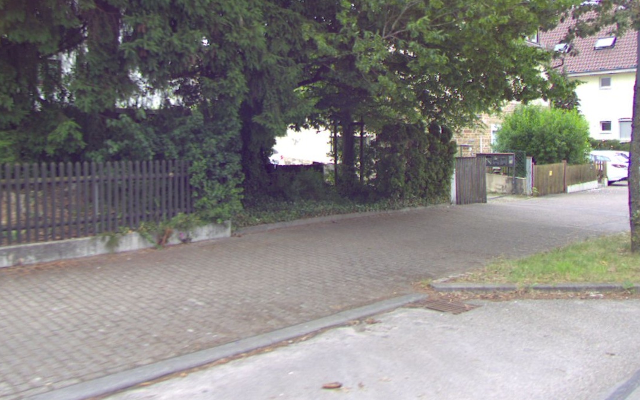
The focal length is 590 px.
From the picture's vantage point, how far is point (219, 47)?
26.4 ft

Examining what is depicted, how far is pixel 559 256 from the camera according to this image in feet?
27.9

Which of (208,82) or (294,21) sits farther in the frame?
(294,21)

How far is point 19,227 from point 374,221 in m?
6.71

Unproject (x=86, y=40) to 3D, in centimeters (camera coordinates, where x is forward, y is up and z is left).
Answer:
(728, 202, 307)

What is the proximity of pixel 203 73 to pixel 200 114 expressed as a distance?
2.14 ft

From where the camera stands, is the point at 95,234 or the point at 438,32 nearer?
the point at 95,234

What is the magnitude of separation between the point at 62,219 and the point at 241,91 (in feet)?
10.9

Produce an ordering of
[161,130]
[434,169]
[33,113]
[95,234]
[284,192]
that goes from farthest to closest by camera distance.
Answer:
[434,169], [284,192], [161,130], [33,113], [95,234]

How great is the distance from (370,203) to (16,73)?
7.67m

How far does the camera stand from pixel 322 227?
10.2 metres

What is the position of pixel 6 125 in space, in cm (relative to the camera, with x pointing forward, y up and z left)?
(757, 97, 436)

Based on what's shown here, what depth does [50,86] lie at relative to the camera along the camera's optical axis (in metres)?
7.69

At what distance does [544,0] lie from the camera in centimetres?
752

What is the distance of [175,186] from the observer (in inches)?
342

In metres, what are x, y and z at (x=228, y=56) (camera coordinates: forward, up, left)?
(8.18, 1.96, 1.29)

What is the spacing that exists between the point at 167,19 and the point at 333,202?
5.53 metres

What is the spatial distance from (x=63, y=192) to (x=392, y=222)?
19.9 ft

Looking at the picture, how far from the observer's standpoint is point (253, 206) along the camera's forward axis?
10.9 meters

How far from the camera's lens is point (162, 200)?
8451 mm

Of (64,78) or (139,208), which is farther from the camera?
(139,208)

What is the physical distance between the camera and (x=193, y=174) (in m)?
8.20

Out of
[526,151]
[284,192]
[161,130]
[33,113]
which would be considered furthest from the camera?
[526,151]
